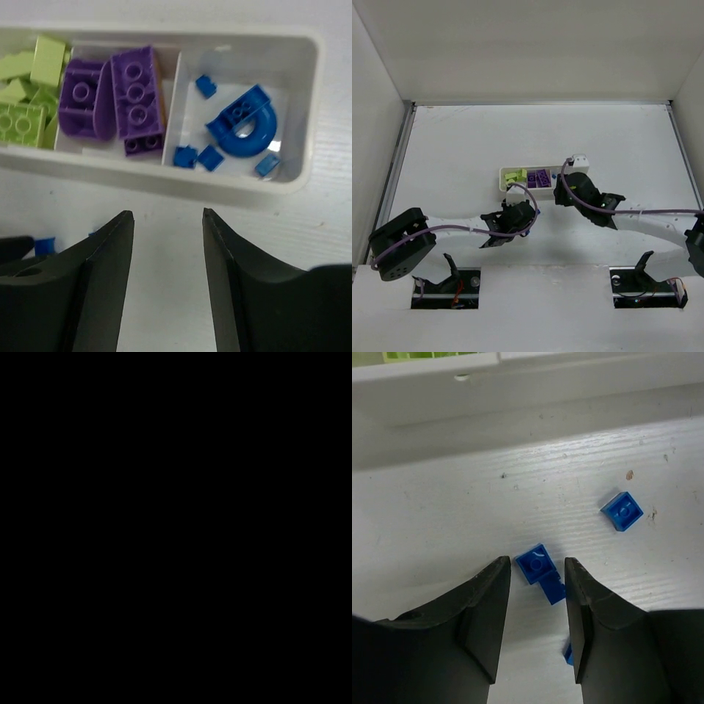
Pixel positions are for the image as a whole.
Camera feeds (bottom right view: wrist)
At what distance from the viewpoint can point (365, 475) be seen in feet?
0.48

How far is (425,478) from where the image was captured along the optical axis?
0.15m

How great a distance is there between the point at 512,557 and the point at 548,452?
2.35 inches

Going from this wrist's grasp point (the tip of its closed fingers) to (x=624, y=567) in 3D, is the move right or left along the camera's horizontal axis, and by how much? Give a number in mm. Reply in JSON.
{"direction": "right", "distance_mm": 49}

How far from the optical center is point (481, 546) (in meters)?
0.15

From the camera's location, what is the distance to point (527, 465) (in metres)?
0.15

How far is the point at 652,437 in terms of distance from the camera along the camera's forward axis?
0.16 meters

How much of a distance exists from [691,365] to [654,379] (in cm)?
1.8

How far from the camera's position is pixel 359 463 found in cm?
14.8

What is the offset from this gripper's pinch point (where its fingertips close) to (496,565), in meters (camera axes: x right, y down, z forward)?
(-0.021, -0.002, -0.020)

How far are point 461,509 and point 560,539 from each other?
5.5cm

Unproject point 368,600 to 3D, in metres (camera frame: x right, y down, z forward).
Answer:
(-0.080, 0.037, 0.150)

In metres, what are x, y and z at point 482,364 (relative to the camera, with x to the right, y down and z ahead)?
(-0.014, -0.051, 0.091)

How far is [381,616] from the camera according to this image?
15.1 centimetres

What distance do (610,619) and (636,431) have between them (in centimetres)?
12.4

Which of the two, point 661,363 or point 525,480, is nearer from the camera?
point 661,363

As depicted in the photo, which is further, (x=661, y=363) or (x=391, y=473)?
(x=391, y=473)

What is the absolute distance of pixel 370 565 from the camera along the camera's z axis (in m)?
0.15

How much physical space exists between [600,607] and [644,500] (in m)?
0.10

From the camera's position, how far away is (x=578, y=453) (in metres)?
0.15

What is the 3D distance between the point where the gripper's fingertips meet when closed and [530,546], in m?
0.01

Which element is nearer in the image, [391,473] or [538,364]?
[538,364]

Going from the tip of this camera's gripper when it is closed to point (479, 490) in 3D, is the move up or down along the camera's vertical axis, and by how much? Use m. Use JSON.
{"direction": "up", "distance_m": 0.038}

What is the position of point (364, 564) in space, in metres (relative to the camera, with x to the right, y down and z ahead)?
(-0.081, 0.018, 0.150)

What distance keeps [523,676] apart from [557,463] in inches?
4.67
